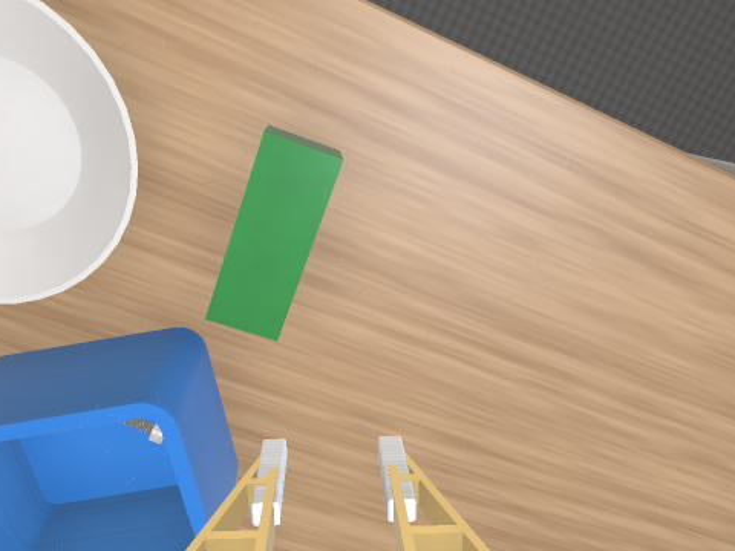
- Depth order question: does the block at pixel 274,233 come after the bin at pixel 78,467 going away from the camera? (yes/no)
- No.
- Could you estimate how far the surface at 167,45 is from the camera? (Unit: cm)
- Approx. 25.8 centimeters.
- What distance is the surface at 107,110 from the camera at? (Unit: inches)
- Approx. 9.7 inches.
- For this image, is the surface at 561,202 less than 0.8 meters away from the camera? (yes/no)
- Yes.
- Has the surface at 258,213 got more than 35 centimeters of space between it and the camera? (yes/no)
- No.
